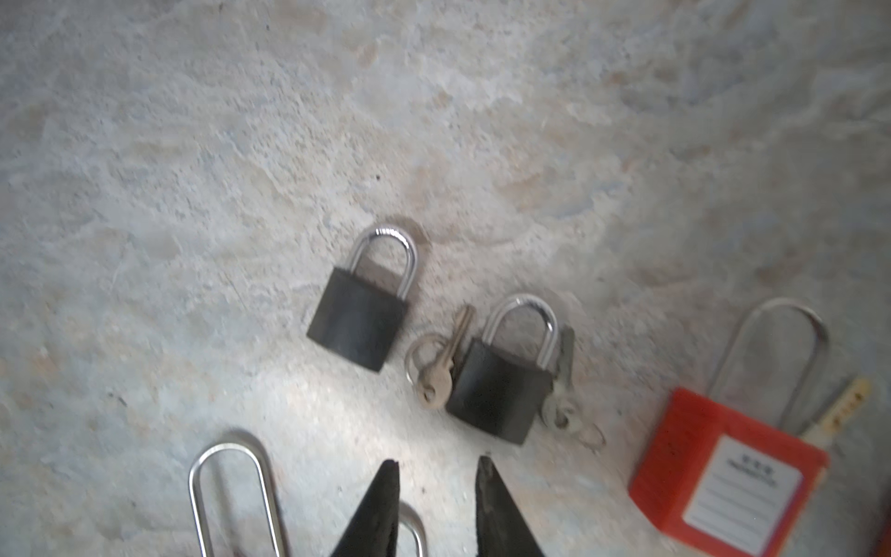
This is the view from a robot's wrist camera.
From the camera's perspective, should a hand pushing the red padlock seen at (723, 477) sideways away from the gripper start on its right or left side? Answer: left
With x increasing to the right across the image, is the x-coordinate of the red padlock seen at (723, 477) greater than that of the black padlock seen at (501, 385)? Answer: yes
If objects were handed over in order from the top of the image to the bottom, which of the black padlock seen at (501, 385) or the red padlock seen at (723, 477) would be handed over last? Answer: the red padlock
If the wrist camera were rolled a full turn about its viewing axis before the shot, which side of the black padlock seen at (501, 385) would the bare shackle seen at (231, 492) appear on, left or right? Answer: left
